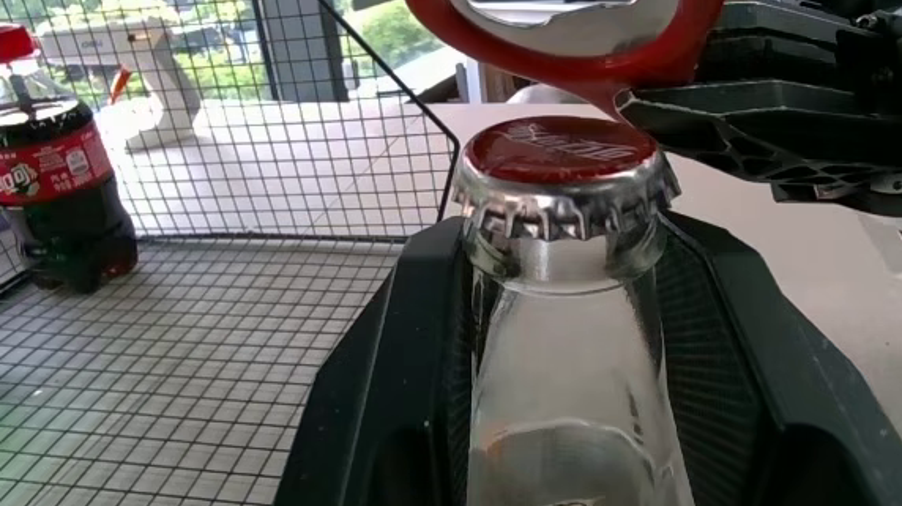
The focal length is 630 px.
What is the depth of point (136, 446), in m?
0.249
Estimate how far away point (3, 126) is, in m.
0.298
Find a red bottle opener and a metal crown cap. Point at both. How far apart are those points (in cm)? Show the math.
Red bottle opener: pixel (593, 51), depth ≈ 10.3 cm
Metal crown cap: pixel (547, 177), depth ≈ 7.7 cm
Difference across the image ≈ 2.4 cm
Depth difference = 10.3 − 7.7 = 2.6 cm
Total distance = √(difference across the image² + depth difference²) = √(2.4² + 2.6²) = 3.5 cm
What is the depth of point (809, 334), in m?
0.065
